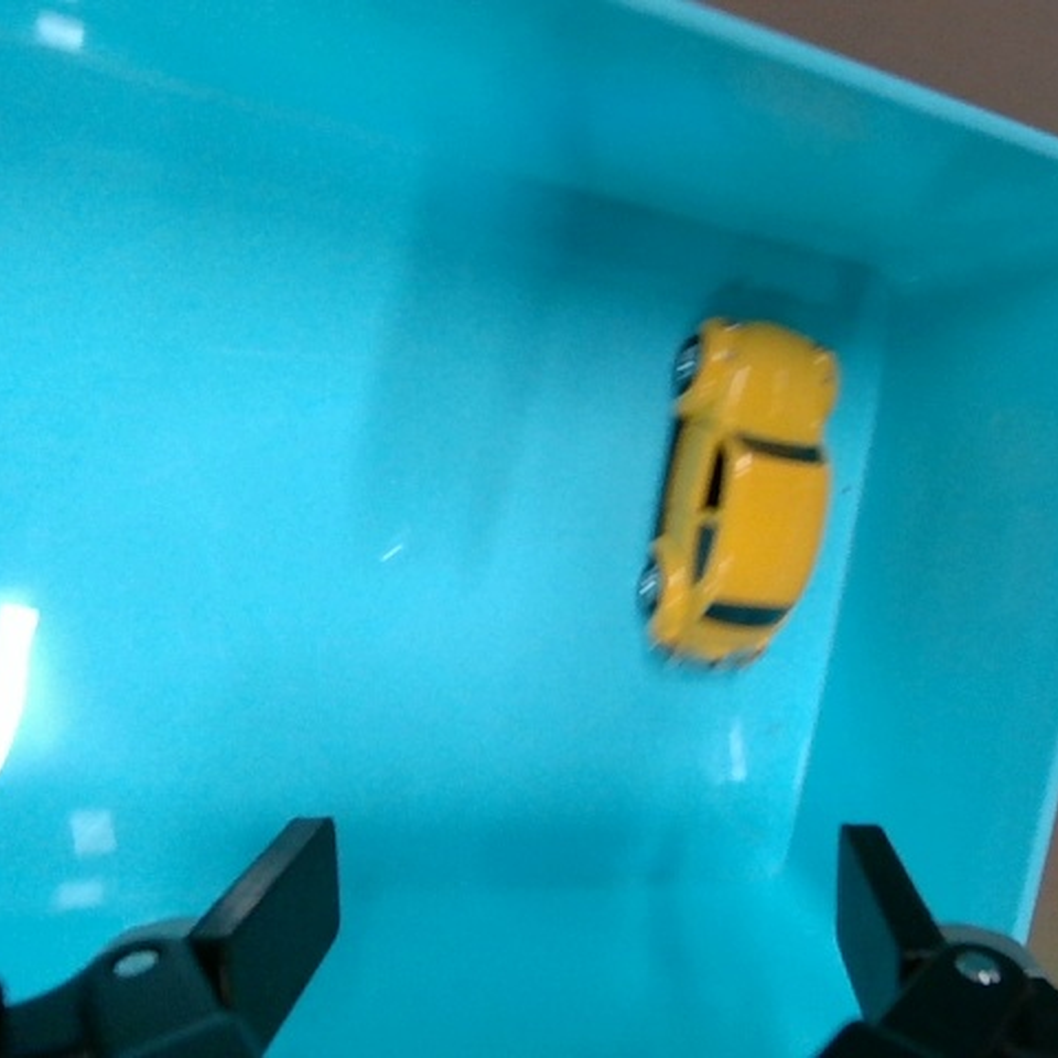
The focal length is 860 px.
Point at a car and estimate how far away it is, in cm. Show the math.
Location: (739, 488)
Edges: (713, 665), (773, 324)
Size in the image = sqrt((773 - 713)^2 + (665 - 324)^2) = 346 px
Real size ≈ 10.8 cm
Distance = focal length * real size / size in the image = 860 * 10.8 / 346 = 26.8 cm
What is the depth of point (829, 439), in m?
0.294
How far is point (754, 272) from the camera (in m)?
0.274
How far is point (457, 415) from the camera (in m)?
0.248
